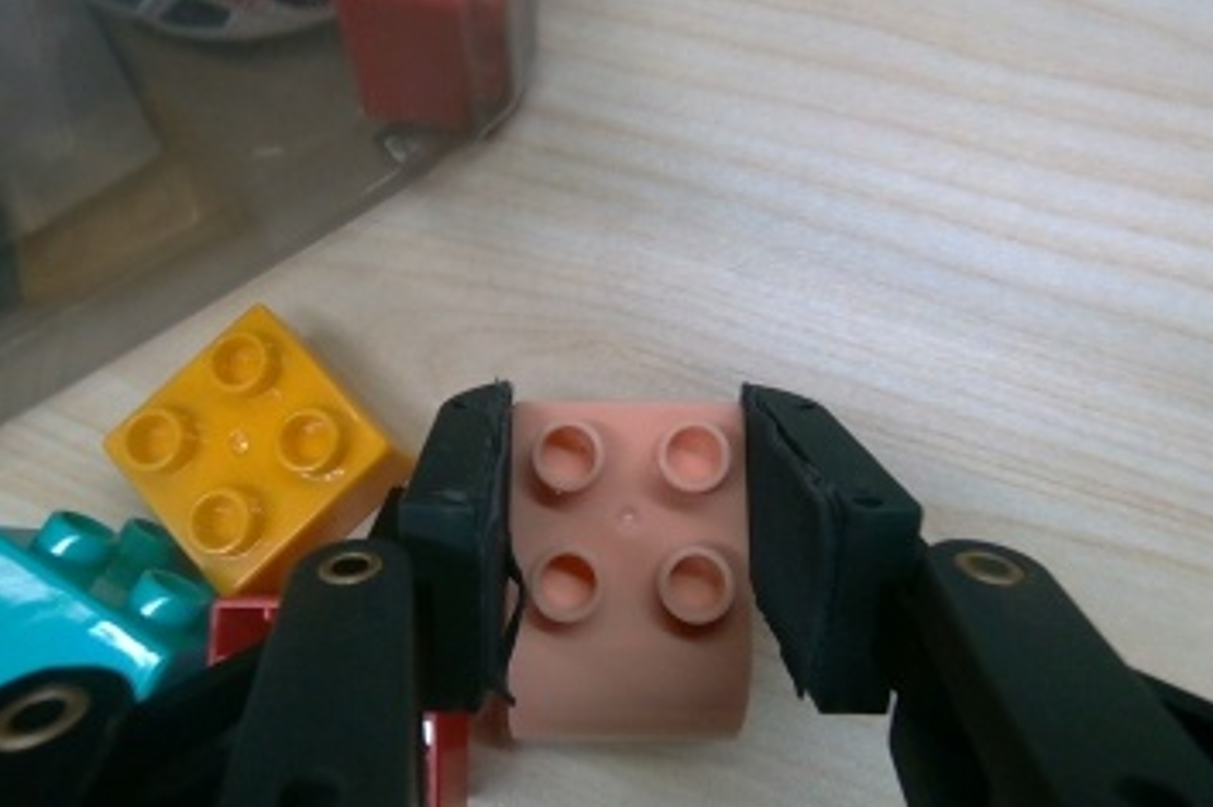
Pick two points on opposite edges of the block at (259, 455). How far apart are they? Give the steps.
True span ≈ 3.1 cm
Edges: (172, 533), (339, 385)
Span in pixels = sqrt((339 - 172)^2 + (533 - 385)^2) = 223 px
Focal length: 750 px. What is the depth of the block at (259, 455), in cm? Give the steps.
Distance from the camera = focal length * true span / span in pixels = 750 * 3.1 / 223 = 10.4 cm
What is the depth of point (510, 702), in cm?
8.6
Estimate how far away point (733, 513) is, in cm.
9.1
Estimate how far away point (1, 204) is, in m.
0.14
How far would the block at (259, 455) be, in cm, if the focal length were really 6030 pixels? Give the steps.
Distance from the camera = focal length * true span / span in pixels = 6030 * 3.1 / 223 = 83.8 cm
